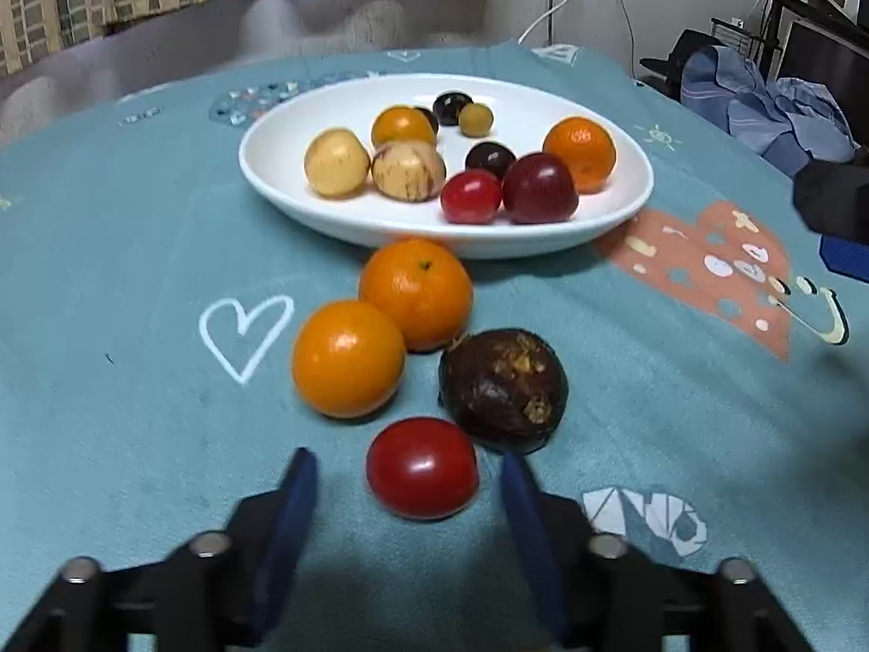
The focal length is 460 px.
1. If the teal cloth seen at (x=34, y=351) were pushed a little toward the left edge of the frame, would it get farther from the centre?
yes
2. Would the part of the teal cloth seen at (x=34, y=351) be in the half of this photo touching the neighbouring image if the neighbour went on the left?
yes
